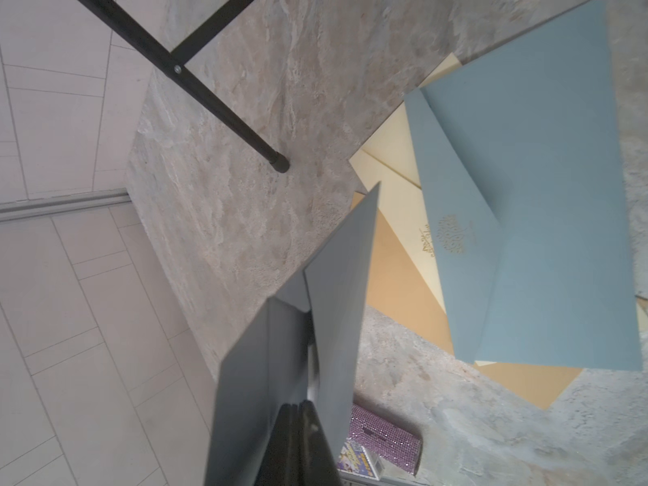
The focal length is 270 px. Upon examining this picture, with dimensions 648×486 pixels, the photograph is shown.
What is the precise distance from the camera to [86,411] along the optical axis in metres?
0.514

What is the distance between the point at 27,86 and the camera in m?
0.370

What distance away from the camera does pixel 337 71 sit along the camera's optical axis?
0.912 feet

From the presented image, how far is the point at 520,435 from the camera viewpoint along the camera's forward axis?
0.873ft

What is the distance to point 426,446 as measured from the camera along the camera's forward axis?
1.087ft

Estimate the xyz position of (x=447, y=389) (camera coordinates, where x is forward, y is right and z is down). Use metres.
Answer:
(0.296, 0.129, 0.145)

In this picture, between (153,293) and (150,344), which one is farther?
(153,293)

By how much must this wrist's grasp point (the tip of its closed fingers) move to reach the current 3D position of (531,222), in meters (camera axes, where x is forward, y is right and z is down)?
(0.130, 0.163, -0.068)

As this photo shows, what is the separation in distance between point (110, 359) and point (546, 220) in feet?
2.602

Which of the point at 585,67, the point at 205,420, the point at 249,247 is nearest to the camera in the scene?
the point at 585,67

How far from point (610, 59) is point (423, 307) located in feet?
0.666

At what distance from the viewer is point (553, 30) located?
19.3cm

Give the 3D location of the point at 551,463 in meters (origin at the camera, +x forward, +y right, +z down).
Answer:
(0.257, 0.201, 0.184)

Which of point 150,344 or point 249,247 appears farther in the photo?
point 150,344

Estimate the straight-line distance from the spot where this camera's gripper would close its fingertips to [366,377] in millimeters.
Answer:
295

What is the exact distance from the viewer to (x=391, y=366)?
0.331 metres

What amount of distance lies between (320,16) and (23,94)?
46.1 centimetres

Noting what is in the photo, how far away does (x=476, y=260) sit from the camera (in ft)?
0.815

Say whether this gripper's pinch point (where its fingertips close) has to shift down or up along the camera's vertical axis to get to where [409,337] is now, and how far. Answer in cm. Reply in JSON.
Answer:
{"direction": "down", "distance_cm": 4.3}

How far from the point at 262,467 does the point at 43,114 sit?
628 millimetres

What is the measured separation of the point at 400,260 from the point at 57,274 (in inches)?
29.11

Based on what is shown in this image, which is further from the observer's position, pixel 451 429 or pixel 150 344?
pixel 150 344

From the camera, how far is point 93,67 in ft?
1.323

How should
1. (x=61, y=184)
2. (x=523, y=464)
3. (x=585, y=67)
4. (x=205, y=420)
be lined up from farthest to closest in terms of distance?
(x=205, y=420) → (x=61, y=184) → (x=523, y=464) → (x=585, y=67)

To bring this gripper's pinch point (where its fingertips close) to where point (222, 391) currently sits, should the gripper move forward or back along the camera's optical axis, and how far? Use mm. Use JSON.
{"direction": "back", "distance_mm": 30}

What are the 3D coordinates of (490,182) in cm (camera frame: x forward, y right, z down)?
(23.0, 12.8, -4.3)

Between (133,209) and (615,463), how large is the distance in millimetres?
933
